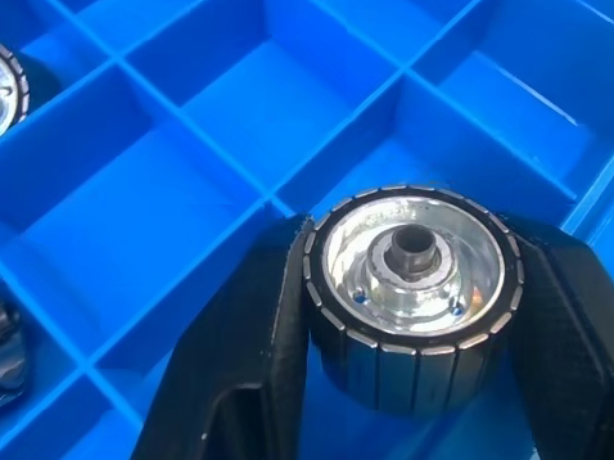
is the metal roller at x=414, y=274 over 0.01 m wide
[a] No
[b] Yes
b
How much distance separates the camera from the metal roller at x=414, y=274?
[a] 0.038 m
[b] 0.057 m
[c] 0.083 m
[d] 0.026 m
c
